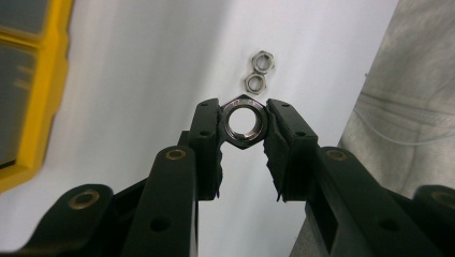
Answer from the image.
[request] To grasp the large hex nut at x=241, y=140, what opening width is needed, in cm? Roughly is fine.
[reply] 2 centimeters
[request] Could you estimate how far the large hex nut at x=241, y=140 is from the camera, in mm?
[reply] 96 millimeters
